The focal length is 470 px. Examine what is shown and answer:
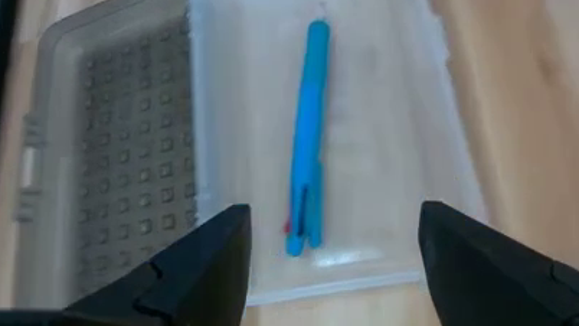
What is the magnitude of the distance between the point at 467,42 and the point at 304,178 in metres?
0.115

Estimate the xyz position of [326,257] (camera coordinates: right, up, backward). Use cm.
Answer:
(1.9, -4.9, -24.6)

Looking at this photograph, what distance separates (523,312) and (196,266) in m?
0.049

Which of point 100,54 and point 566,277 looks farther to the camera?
point 100,54

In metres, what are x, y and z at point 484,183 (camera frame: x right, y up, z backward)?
(0.095, -0.010, -0.226)

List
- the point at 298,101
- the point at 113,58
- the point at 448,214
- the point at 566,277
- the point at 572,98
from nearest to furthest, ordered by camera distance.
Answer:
1. the point at 566,277
2. the point at 448,214
3. the point at 572,98
4. the point at 298,101
5. the point at 113,58

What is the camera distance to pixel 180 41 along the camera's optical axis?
1.066ft

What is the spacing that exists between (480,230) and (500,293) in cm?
1.8

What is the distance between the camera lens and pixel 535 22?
0.238m

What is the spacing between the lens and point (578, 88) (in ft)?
0.725

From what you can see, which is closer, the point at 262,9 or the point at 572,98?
the point at 572,98

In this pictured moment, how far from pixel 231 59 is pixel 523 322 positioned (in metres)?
0.260

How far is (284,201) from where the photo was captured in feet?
0.854

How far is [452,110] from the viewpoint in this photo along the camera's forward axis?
0.792 feet

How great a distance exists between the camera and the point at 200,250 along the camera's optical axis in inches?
3.15

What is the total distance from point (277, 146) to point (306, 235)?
0.057 metres

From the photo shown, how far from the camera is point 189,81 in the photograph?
311 mm

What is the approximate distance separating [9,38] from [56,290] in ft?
0.791

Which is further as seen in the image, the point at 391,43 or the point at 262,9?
the point at 262,9

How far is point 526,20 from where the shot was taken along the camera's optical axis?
0.240m

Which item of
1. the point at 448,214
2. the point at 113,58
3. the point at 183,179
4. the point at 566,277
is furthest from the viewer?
the point at 113,58

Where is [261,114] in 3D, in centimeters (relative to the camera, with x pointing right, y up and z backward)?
(-1.7, 2.9, -28.2)

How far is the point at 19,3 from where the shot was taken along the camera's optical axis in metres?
0.420
